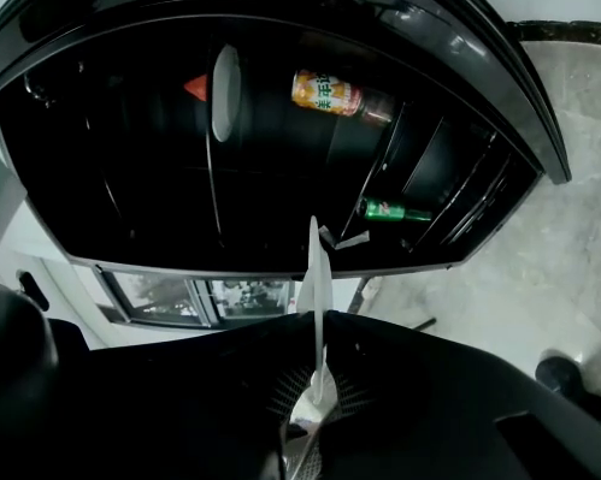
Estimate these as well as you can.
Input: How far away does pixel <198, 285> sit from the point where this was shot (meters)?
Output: 1.136 meters
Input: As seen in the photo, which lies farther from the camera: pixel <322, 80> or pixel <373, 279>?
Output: pixel <373, 279>
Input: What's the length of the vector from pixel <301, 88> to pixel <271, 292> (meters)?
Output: 1.419 meters
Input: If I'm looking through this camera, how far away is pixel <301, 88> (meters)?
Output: 0.218 meters
